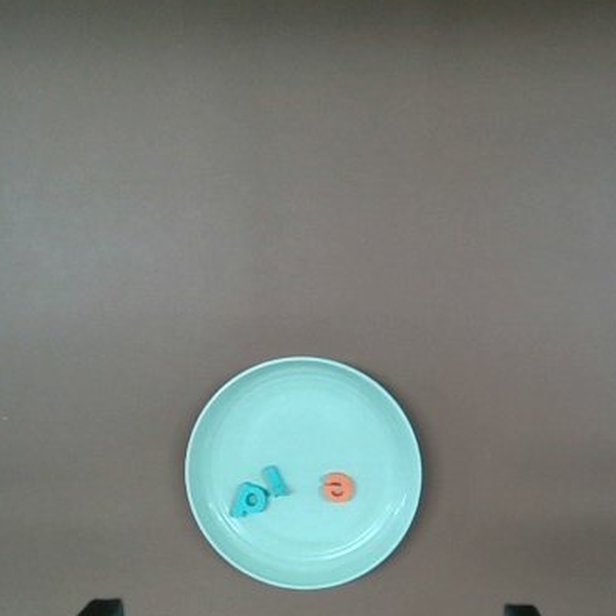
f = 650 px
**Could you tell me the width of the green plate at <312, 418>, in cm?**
19.8 centimetres

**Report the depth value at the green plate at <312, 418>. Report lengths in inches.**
About 21.8 inches from the camera.

